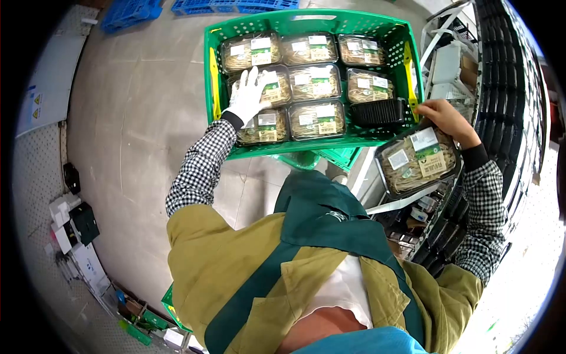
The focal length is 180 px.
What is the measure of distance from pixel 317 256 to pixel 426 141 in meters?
0.297

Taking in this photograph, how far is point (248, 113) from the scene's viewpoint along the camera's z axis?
0.409 metres

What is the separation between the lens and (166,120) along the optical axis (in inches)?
47.49

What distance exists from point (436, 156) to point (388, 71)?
0.459 m

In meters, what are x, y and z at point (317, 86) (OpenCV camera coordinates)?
(0.079, -0.288, 0.513)

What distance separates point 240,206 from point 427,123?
4.716 feet

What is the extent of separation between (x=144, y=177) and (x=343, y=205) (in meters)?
1.885

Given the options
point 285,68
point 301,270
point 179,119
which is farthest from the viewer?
point 179,119

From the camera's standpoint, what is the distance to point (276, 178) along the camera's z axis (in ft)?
4.685

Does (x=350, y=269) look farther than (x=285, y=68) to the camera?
No

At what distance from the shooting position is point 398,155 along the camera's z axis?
334 millimetres

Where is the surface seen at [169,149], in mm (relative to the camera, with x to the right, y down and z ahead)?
(-1082, -260, 1324)

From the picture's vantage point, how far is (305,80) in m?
0.506

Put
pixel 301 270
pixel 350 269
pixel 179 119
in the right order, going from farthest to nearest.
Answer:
pixel 179 119 > pixel 350 269 > pixel 301 270

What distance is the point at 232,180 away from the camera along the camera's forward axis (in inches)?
55.94

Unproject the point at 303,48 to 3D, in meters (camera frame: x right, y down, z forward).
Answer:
(0.034, -0.414, 0.468)

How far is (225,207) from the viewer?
59.04 inches

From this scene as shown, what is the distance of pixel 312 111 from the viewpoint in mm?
542

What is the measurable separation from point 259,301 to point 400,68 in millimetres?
695

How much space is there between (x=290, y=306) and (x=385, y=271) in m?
0.143

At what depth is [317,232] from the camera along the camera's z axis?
0.275 meters

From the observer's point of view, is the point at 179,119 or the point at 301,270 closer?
the point at 301,270

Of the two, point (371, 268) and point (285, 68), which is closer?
point (371, 268)
